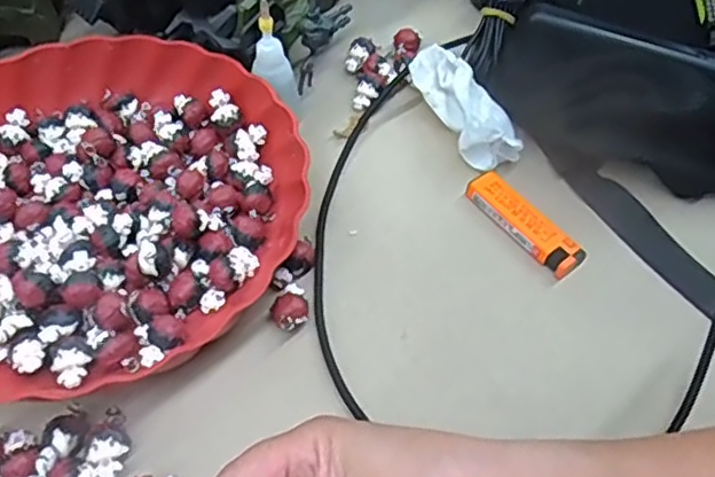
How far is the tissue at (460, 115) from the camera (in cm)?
47.7
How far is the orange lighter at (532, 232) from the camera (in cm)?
43.3
